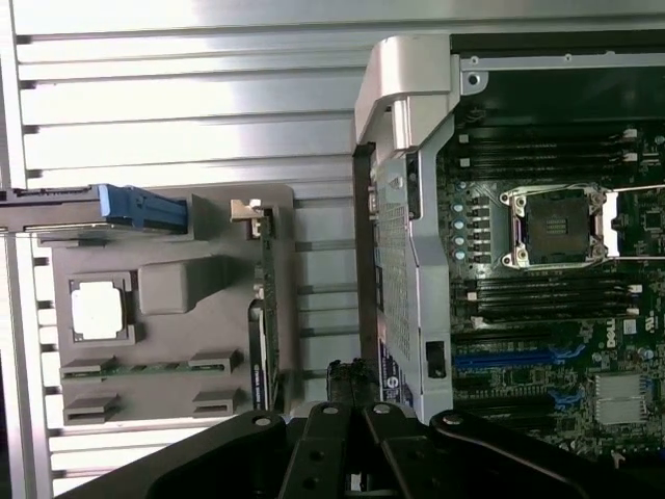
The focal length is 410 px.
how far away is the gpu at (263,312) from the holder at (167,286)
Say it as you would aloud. Nine centimetres
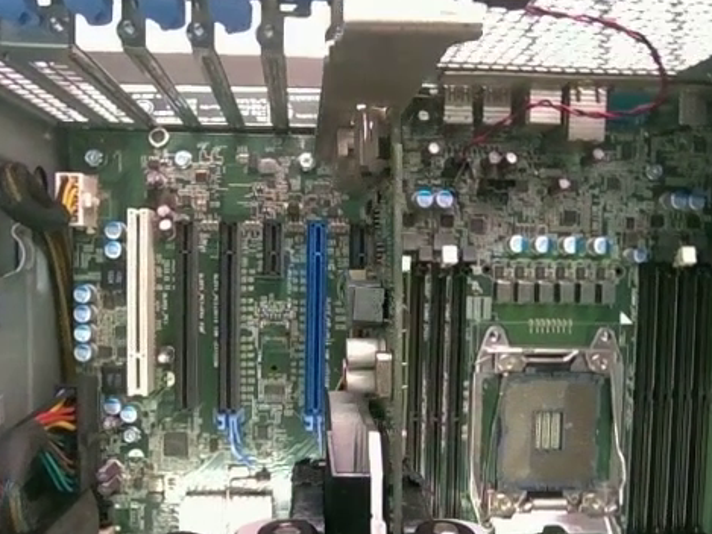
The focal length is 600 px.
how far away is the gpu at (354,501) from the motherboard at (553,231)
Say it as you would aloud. Twenty-two centimetres
